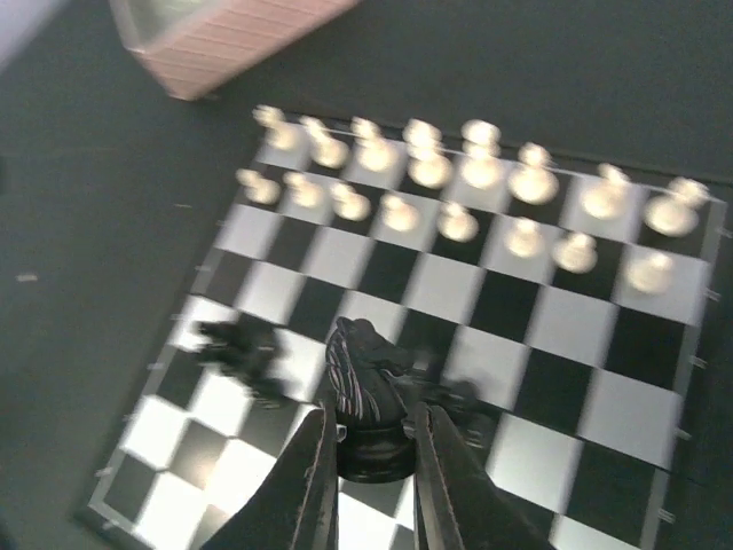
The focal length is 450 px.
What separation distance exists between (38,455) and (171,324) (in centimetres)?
12.6

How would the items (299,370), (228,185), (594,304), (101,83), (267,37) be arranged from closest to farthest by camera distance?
(594,304)
(299,370)
(228,185)
(267,37)
(101,83)

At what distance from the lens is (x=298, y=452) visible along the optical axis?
70 mm

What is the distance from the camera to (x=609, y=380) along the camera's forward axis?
0.197 meters

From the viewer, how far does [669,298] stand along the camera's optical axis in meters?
0.202

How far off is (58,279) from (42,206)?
7.8 cm

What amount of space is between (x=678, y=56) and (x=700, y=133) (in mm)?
54

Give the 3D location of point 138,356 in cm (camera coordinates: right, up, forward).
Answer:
(-14.5, -5.2, 28.8)

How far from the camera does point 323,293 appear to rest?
25.0cm

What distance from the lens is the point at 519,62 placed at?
0.285 meters

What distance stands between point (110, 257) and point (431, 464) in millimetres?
327

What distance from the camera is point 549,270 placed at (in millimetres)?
220

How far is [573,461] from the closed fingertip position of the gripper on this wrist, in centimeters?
13.8

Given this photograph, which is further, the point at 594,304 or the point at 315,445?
the point at 594,304

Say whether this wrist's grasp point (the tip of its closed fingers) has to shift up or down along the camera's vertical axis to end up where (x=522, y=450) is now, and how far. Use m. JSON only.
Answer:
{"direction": "down", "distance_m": 0.044}

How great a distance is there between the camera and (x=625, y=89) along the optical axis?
0.848ft

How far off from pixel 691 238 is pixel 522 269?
0.077 m

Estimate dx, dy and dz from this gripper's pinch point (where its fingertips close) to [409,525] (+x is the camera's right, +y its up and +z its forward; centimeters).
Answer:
(1.9, -7.8, 10.4)

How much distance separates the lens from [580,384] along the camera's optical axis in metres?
0.200

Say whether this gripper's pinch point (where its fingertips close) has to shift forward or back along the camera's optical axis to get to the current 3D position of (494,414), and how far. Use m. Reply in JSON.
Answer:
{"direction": "forward", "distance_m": 0.110}

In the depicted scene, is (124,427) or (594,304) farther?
(124,427)

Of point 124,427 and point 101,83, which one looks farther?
point 101,83

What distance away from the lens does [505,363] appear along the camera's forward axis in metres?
0.211

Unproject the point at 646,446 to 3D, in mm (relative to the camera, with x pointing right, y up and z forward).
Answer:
(119, -71, 186)

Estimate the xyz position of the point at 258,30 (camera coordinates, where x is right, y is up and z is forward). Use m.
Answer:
(-0.078, 0.185, 0.335)

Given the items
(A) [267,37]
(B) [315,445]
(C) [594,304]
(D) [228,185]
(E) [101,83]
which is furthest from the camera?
(E) [101,83]

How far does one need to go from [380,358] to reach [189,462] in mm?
193
